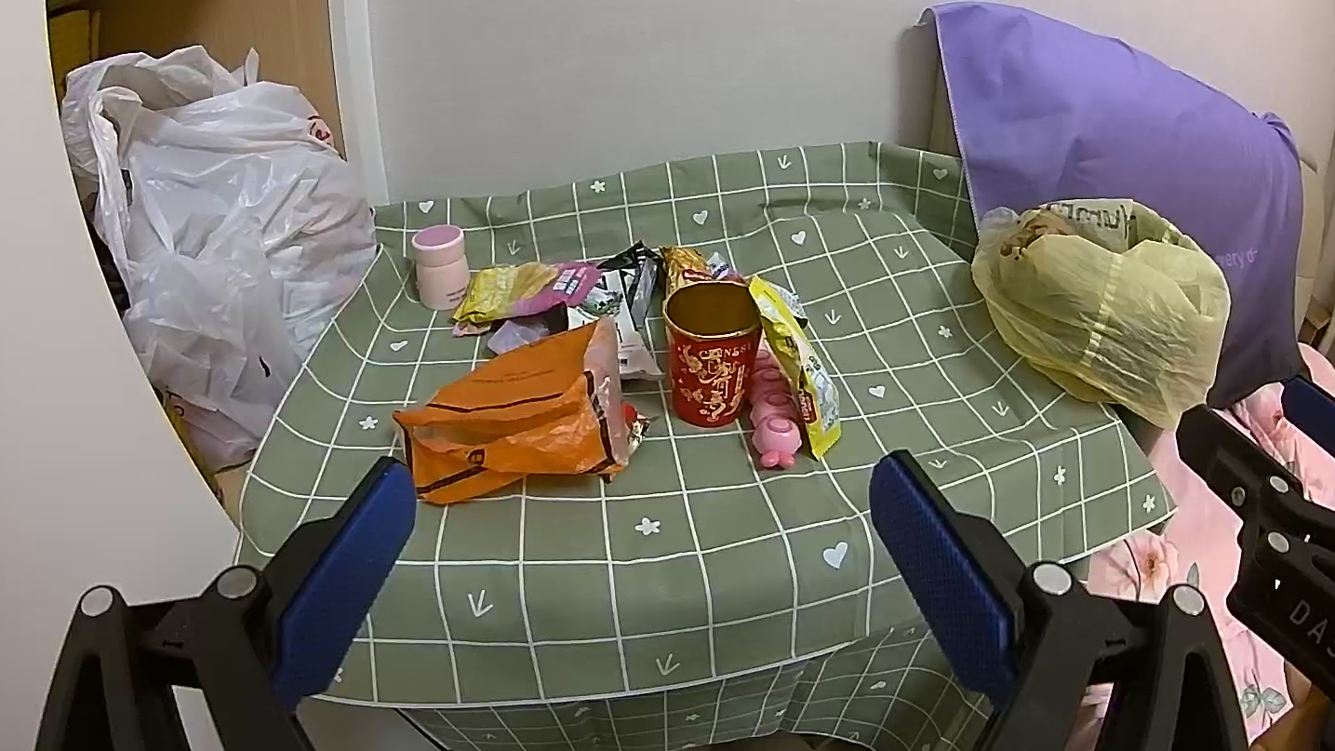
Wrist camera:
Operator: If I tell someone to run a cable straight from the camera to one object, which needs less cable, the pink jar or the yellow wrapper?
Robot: the yellow wrapper
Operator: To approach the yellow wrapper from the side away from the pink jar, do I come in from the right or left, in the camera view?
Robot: right
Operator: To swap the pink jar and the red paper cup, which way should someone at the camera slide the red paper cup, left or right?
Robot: left
